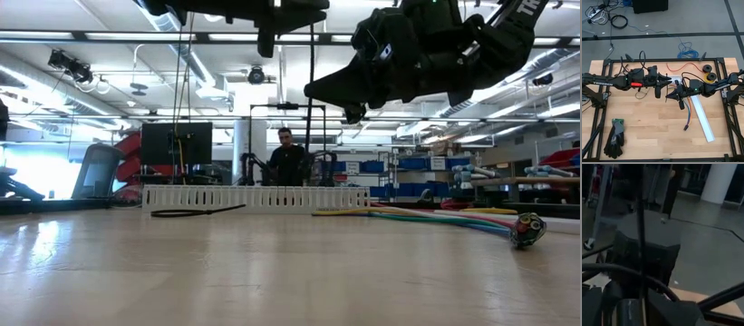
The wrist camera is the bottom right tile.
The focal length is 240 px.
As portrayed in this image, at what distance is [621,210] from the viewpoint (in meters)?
3.000

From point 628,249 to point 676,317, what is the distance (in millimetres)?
163

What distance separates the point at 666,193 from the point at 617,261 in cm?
14.9

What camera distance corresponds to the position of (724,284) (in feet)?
9.200

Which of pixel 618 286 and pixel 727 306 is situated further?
pixel 727 306

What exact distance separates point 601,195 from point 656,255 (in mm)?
2378

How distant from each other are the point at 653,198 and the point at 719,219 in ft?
17.078

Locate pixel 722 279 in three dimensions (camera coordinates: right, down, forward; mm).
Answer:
(631, 381, 2906)

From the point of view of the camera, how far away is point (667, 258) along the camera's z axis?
0.782 feet

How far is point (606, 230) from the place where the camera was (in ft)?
10.379

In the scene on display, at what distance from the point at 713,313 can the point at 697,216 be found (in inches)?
189.92

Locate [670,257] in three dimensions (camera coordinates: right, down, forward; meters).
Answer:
(0.006, 0.012, 0.241)

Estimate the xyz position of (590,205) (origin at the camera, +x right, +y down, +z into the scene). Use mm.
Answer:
(-1226, -680, 4029)

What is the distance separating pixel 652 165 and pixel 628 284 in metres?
0.185

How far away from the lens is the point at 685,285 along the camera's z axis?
2491 mm

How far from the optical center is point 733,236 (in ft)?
15.296

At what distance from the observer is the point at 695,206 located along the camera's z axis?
235.32 inches

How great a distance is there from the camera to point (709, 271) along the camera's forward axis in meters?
3.006

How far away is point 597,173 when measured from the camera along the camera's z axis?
351.8 cm

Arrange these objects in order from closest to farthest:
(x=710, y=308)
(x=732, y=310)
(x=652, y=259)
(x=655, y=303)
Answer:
(x=655, y=303) → (x=652, y=259) → (x=710, y=308) → (x=732, y=310)

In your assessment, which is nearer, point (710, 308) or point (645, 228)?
point (645, 228)

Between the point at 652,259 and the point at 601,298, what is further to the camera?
the point at 652,259

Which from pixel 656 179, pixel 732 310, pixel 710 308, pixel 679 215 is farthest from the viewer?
pixel 679 215
